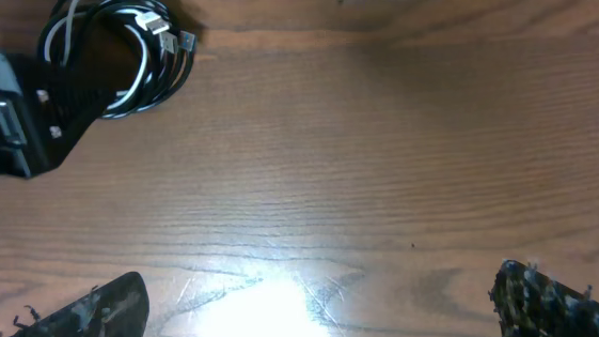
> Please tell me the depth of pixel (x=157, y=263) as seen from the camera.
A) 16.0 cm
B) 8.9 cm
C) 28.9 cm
C
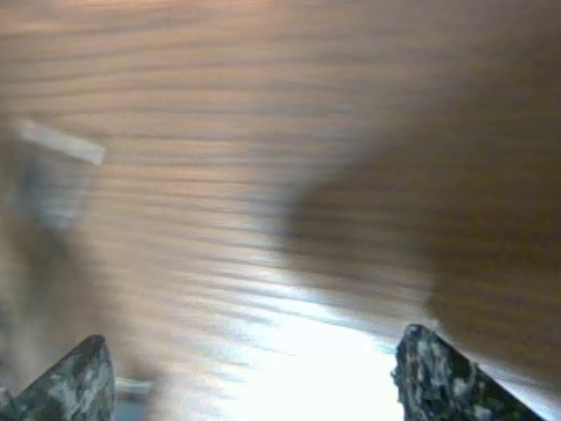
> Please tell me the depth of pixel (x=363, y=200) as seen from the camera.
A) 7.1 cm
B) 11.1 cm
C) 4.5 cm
B
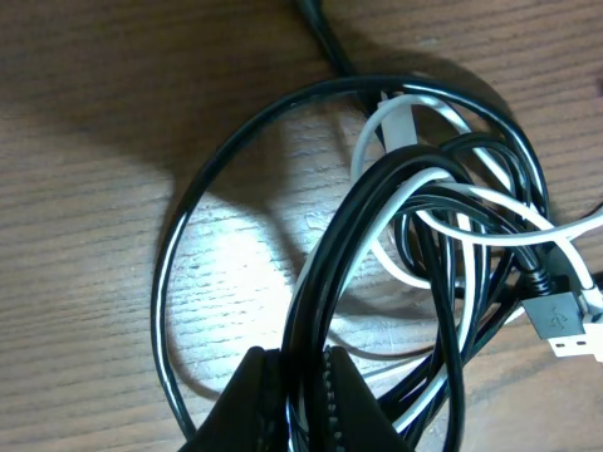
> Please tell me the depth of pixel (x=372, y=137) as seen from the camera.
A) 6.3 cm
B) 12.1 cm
B
